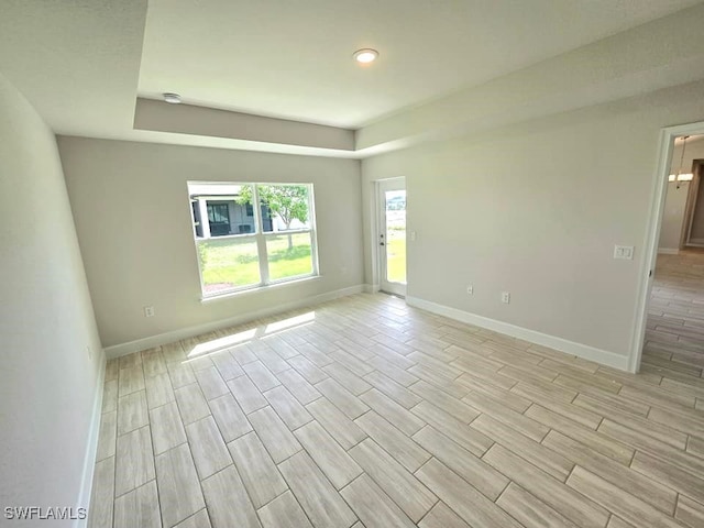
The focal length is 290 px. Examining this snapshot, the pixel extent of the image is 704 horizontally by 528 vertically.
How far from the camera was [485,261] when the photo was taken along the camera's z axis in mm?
3721

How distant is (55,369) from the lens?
5.35 feet

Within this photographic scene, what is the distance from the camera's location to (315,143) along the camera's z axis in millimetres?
3996

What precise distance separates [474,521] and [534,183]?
120 inches

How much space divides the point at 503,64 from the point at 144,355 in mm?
4665

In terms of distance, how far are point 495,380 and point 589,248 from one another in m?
1.60

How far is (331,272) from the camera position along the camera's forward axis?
17.1 ft

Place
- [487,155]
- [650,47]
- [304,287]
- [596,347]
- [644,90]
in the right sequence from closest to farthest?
[650,47], [644,90], [596,347], [487,155], [304,287]

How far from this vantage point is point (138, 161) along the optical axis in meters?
3.32

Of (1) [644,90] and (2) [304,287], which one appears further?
(2) [304,287]

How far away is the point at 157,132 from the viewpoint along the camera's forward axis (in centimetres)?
294

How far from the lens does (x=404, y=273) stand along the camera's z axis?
520cm

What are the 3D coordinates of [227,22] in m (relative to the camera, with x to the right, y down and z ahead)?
(-0.75, -1.45, 1.75)

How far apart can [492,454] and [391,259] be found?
3.75m

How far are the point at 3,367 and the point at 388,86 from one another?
10.3 feet

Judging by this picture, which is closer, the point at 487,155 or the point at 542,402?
the point at 542,402

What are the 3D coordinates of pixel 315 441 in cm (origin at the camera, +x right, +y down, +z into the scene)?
(-26, 127, 208)

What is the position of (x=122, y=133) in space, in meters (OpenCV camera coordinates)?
(-2.32, -1.32, 2.95)

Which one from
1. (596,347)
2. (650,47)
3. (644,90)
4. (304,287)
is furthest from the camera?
(304,287)

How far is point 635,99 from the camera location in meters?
2.46

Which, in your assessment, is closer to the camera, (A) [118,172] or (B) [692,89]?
(B) [692,89]

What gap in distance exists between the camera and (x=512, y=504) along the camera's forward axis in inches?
62.7

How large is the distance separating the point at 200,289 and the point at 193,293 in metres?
0.10
